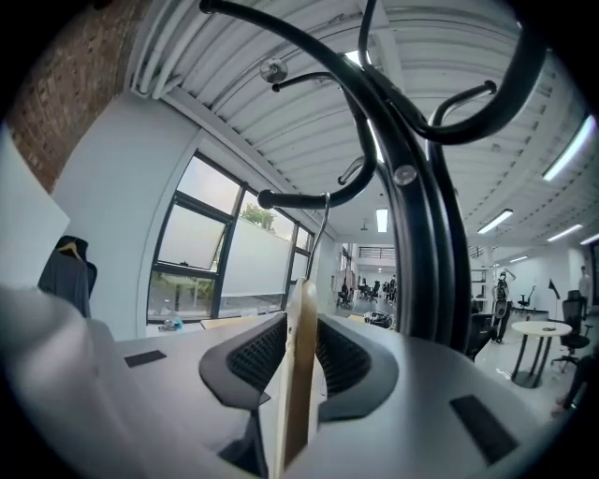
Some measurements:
<question>From where this photo was taken, how far away is point (327,243) (metres)? Digits only.</question>
<answer>4.42</answer>
<question>Using depth, how far is point (243,295) from point (219,153) (metres)? Digits only.</question>
<answer>2.28</answer>
<question>What distance is point (219,153) from the camera at (metres)? Digits only.</question>
<answer>1.54</answer>
<question>Depth of point (211,321) from the viewer (metres)? Digits only.</question>
<answer>1.07</answer>
